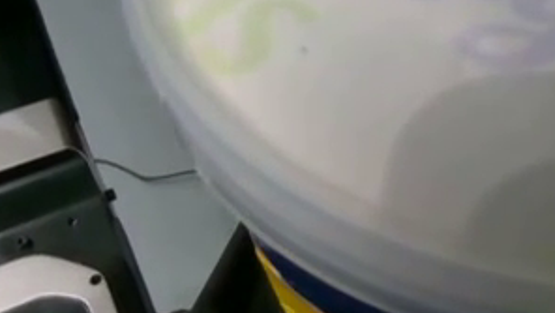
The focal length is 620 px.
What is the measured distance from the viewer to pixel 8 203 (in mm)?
471

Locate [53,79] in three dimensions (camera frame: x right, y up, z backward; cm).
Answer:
(-17.1, 6.0, -52.1)

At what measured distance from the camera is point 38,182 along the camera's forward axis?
0.475 m

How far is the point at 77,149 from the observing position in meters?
0.489

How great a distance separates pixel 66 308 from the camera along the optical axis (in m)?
0.435

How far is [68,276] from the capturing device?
1.452ft

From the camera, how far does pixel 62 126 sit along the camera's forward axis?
49.6 cm

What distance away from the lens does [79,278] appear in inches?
17.37

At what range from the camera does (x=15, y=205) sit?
472 mm

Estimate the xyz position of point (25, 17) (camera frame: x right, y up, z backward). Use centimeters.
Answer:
(-20.3, 11.5, -55.4)

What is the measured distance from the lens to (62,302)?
0.436m
